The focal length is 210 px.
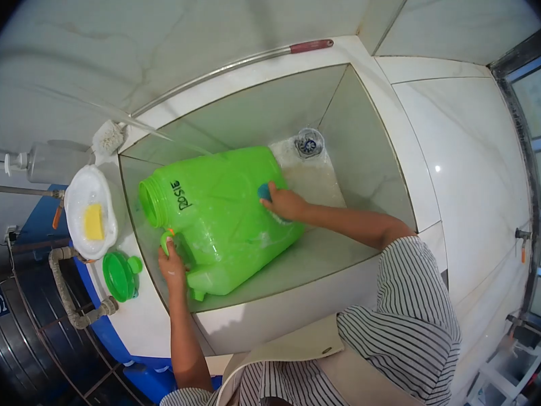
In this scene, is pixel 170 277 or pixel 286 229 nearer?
pixel 170 277

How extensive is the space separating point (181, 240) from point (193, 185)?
7.48 inches

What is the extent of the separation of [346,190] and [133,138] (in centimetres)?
69.4

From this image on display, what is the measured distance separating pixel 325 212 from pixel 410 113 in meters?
0.295

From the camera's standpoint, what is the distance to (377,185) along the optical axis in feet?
1.575

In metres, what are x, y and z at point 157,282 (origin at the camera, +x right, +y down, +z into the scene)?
(-0.262, 0.182, 0.405)

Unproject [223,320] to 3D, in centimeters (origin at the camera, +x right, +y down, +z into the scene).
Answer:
(-10.1, 24.6, 38.1)

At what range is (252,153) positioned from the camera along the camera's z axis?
566 millimetres

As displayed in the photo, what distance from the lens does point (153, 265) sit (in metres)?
0.412

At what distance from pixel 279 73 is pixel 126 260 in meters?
0.518

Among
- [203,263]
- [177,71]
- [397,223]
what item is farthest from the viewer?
[203,263]

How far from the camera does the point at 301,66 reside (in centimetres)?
36.0

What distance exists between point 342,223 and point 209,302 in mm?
333

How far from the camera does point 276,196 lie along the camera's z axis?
19.70 inches

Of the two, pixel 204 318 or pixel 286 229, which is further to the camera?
pixel 286 229

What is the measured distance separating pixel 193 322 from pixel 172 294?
0.084 metres

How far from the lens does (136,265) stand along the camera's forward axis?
377 millimetres

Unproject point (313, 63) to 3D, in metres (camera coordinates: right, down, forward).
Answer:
(0.088, -0.290, 0.358)

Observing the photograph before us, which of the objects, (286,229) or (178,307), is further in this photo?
(286,229)

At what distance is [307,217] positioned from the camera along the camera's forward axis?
0.442 metres

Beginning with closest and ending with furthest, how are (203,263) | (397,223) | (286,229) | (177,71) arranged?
(397,223) → (177,71) → (203,263) → (286,229)

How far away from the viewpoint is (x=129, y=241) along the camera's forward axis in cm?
39.2

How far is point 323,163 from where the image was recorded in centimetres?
77.4
